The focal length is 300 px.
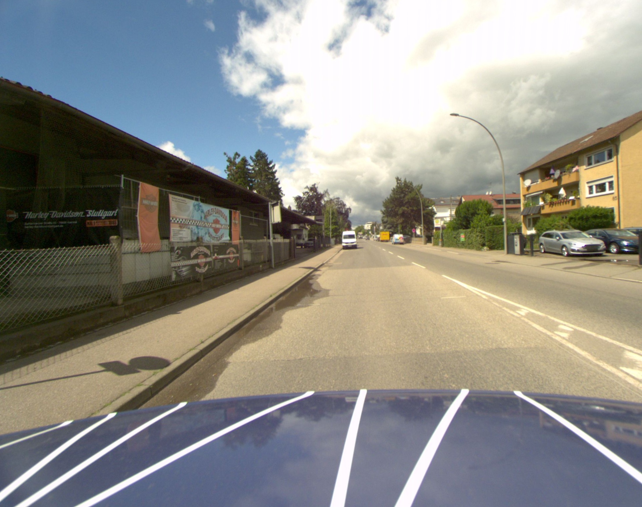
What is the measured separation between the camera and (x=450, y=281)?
9.80 meters

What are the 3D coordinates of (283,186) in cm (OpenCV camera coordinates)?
(-829, -1589, 7287)

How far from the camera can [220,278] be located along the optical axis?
10.6 metres

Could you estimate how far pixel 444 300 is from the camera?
7139mm

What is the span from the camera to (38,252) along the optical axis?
7.59 m

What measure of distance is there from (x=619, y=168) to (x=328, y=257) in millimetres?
25750

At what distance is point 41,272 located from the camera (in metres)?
7.88

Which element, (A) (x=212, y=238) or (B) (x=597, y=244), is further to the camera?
(B) (x=597, y=244)

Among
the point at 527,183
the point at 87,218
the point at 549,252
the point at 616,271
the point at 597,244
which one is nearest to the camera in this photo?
the point at 87,218

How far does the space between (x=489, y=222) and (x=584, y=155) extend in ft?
43.2

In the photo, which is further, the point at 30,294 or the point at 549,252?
the point at 549,252

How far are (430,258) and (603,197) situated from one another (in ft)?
62.6

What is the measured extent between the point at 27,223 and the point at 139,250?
2.18m

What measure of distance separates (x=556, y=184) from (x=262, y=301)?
115ft

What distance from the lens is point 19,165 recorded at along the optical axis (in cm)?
1017

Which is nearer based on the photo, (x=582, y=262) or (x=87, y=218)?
(x=87, y=218)

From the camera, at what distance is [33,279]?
789 cm

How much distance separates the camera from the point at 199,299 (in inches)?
339

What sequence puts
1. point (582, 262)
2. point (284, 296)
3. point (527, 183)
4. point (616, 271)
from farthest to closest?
point (527, 183), point (582, 262), point (616, 271), point (284, 296)

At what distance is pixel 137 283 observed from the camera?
8295 millimetres

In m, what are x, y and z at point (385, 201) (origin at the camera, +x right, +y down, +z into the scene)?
(12.96, -10.20, 57.32)

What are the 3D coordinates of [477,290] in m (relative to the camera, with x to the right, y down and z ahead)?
(4.47, 1.07, 8.02)

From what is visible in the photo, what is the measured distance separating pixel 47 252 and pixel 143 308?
295 cm
